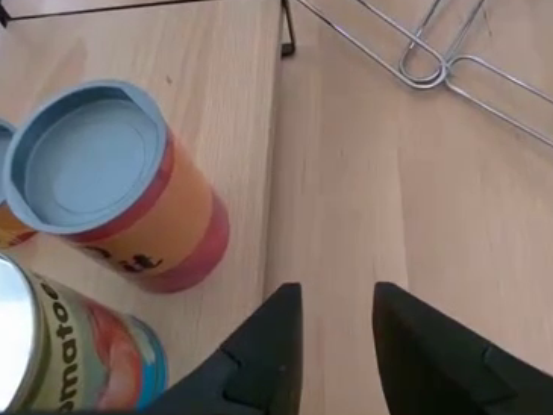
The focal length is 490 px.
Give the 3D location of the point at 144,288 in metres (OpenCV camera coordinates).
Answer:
(-0.063, 0.039, 0.238)

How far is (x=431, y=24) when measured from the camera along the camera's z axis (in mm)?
336

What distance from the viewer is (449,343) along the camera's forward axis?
0.240 ft

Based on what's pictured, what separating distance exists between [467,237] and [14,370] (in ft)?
0.738

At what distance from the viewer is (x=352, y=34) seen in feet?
1.138

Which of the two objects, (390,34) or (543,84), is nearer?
(543,84)

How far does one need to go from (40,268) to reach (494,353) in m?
0.250

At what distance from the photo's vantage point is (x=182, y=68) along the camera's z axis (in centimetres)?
30.5

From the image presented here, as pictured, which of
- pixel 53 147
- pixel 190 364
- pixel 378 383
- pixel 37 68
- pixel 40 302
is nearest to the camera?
pixel 40 302

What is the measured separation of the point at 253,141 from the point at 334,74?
98mm

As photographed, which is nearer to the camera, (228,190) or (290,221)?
(228,190)

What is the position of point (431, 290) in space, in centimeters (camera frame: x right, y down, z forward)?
(8.4, 4.5, 26.2)

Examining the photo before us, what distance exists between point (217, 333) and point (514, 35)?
0.268 meters

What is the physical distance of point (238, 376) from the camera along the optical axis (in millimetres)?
63

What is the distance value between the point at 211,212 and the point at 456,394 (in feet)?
0.568

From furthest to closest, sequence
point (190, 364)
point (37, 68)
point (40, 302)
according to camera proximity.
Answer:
1. point (37, 68)
2. point (190, 364)
3. point (40, 302)

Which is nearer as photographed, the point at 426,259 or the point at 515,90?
the point at 426,259

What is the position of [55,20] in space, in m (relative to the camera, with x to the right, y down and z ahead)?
(-0.151, -0.128, 0.347)

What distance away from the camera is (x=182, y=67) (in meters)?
0.306

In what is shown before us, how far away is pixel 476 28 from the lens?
0.327m

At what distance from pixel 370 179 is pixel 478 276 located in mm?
84

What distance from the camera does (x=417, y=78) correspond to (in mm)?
319

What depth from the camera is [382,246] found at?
10.93 inches
